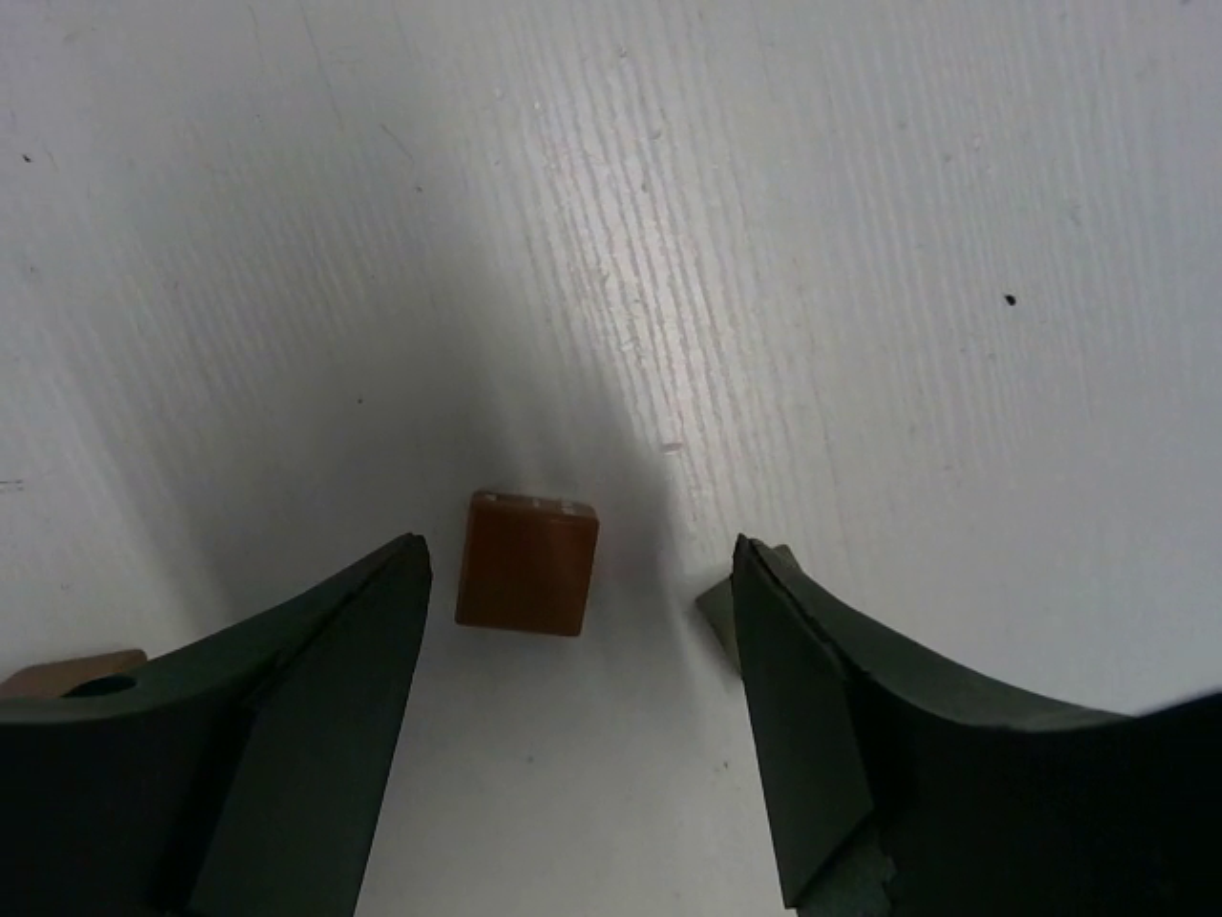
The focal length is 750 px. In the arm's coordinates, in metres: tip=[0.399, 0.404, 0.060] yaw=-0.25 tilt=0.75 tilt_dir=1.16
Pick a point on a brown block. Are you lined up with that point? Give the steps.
Brown block: pixel (527, 558)
Where the gripper would land if lowered vertically: (569, 528)
Gap right in the image ≈ -0.010 m
Gap up in the image ≈ -0.007 m
Image right, in the arm's axes = (cos(yaw), sin(yaw)) = (cos(-0.25), sin(-0.25)) = (0.969, -0.247)
Image up, in the arm's axes = (-sin(yaw), cos(yaw)) = (0.247, 0.969)
Move = gap right × image right + gap up × image up = -0.010 × (0.969, -0.247) + (-0.007) × (0.247, 0.969) = (-0.011, -0.004) m
New position = tip + move = (0.399, 0.404) + (-0.011, -0.004) = (0.388, 0.400) m
Length of the move = √((-0.011)² + (-0.004)²) = 0.012 m
Lined up (within 0.02 m)? 0.012 < 0.02, so yes
